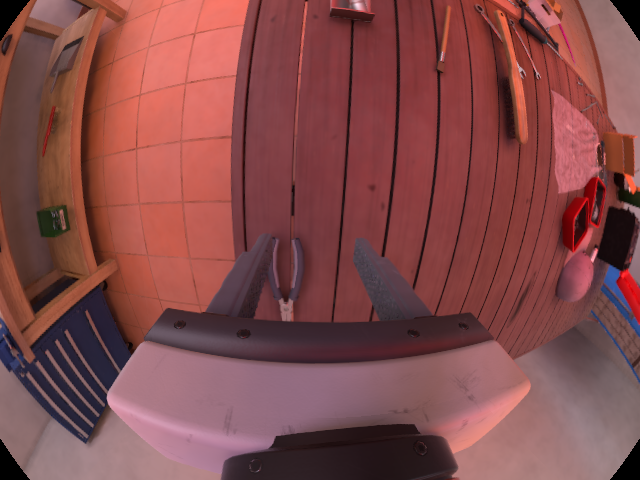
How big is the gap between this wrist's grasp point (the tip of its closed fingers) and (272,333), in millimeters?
141

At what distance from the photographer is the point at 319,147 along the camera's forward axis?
0.275m

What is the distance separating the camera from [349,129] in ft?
0.884

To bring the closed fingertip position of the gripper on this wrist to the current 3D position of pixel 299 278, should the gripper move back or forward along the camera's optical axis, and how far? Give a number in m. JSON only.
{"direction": "forward", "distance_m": 0.111}

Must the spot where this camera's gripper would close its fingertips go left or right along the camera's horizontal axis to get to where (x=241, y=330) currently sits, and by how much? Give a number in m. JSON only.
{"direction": "left", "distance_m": 0.020}

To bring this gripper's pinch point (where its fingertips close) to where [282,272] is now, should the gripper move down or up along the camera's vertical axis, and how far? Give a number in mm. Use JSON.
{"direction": "down", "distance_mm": 41}

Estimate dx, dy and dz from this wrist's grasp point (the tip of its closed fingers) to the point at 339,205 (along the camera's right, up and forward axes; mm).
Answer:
(32, 54, 94)

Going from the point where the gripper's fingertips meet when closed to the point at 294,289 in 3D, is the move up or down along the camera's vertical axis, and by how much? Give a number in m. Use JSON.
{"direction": "down", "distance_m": 0.065}

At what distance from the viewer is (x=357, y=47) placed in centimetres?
22.8

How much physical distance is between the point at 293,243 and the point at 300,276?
0.050 m

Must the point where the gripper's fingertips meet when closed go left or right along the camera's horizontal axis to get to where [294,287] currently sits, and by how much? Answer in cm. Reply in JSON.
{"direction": "left", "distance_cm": 3.1}

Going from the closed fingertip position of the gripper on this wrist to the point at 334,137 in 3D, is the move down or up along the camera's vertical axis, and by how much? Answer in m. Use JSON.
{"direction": "up", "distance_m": 0.139}

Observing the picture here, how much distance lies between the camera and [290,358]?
5.9 centimetres

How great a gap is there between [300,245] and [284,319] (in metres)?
0.131

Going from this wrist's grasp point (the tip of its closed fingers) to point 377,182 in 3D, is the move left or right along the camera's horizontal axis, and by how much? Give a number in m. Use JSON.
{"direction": "right", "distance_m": 0.084}

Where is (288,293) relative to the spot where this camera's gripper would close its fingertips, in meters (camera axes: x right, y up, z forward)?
(-0.043, -0.075, 0.134)

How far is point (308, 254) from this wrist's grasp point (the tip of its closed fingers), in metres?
0.116

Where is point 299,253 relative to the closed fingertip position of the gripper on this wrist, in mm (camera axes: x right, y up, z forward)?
(-22, -11, 99)

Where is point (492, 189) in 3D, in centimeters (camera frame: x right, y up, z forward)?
(29.9, 8.8, 30.8)
